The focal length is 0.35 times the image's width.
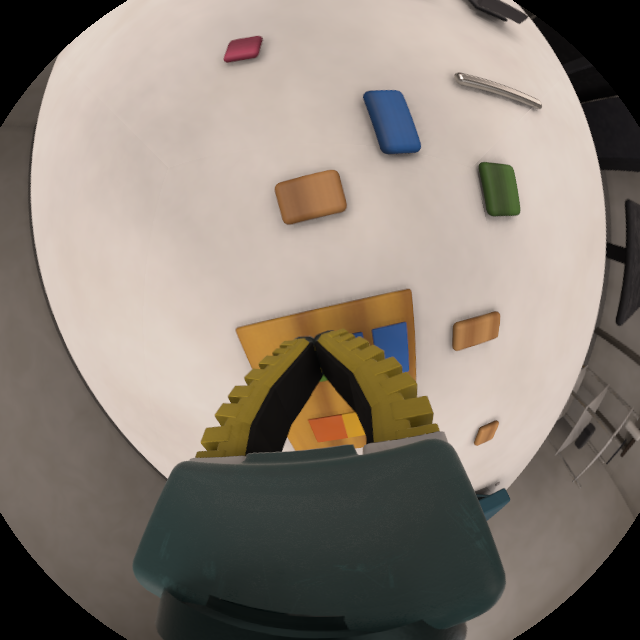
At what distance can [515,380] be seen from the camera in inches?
8.98

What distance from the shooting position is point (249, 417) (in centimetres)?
7.9

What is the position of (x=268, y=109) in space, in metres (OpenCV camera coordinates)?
(-0.042, -0.171, 0.123)

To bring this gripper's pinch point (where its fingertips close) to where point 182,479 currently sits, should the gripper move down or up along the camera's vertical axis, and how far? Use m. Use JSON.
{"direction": "down", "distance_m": 0.020}

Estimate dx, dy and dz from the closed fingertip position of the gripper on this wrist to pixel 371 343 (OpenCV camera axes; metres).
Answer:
(0.047, -0.001, 0.058)

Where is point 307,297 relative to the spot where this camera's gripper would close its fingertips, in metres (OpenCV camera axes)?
(-0.010, -0.041, 0.048)

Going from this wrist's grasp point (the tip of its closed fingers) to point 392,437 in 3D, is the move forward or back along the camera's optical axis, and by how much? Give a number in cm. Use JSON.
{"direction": "back", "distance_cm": 8.3}

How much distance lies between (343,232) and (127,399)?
39.4cm

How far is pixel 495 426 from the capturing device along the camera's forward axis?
9.84 inches

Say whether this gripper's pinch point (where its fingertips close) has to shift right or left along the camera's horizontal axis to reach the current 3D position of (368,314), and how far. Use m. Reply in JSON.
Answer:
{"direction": "right", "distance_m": 0.041}

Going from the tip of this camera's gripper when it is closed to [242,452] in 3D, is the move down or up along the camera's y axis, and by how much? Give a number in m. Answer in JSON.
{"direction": "down", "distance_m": 0.022}

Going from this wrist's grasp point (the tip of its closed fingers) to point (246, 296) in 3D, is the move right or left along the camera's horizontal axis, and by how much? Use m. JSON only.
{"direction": "left", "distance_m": 0.063}

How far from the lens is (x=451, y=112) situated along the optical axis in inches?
4.51

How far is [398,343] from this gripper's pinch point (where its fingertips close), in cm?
9.0

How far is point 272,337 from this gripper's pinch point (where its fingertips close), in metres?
0.071

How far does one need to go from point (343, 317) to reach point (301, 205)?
0.096 metres

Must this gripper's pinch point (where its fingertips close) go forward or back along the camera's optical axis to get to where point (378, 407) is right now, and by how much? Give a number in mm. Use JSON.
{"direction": "back", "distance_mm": 69}

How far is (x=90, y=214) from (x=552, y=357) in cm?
67.2

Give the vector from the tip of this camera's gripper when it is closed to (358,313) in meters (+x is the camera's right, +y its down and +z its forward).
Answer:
(0.033, -0.028, 0.047)

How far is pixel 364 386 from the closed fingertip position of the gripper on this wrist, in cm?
5.9
